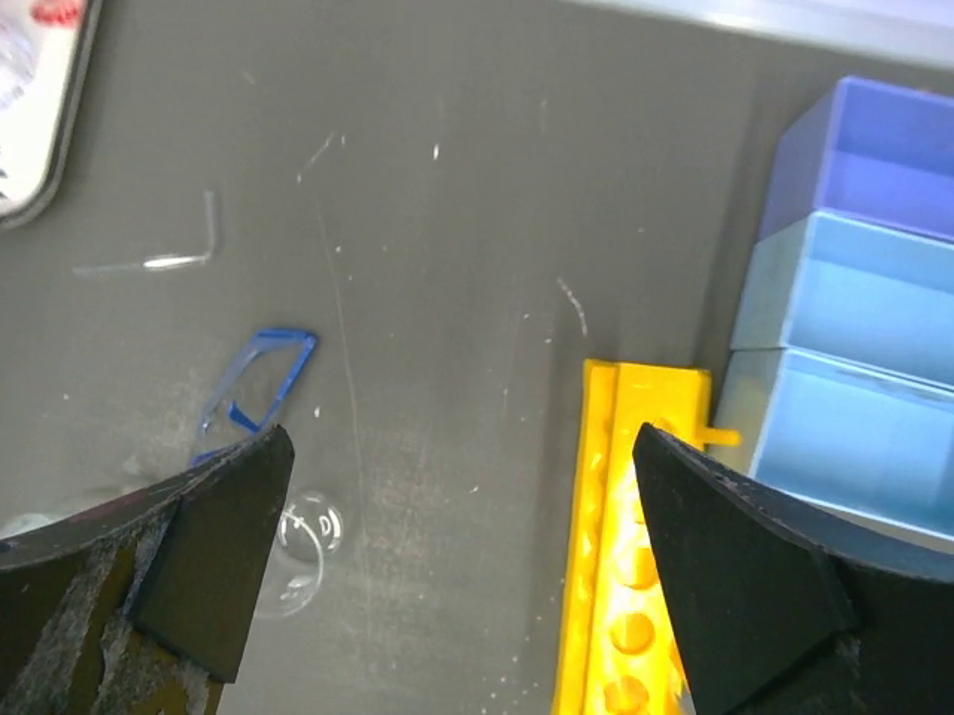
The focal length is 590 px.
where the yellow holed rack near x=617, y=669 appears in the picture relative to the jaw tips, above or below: Below.
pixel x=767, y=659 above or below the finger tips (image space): Below.
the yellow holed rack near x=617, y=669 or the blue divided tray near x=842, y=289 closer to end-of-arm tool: The yellow holed rack.
